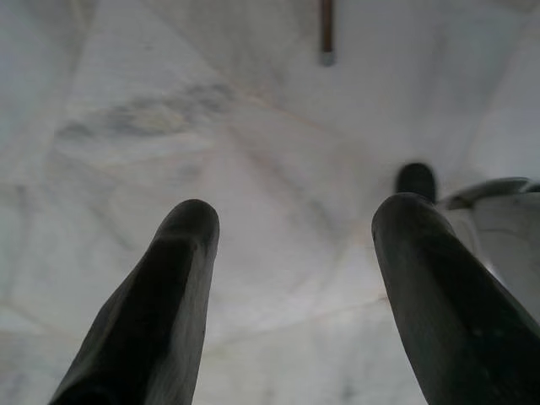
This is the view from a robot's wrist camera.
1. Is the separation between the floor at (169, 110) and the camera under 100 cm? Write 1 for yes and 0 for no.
1
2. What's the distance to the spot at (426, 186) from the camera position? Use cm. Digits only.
56.3
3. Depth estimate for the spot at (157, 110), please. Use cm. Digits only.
61.9
